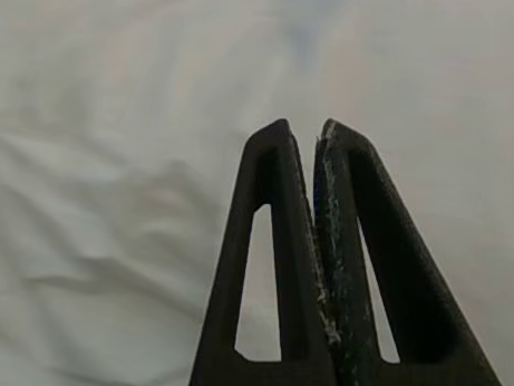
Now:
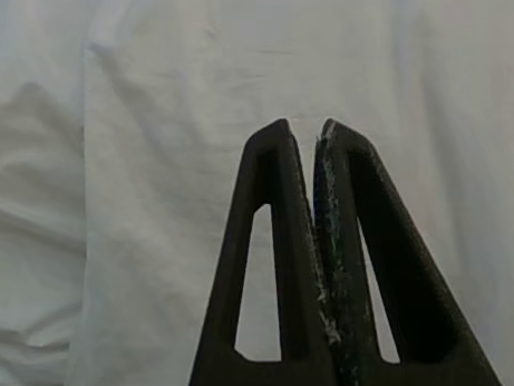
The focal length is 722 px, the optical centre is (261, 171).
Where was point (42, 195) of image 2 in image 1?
[174, 262]
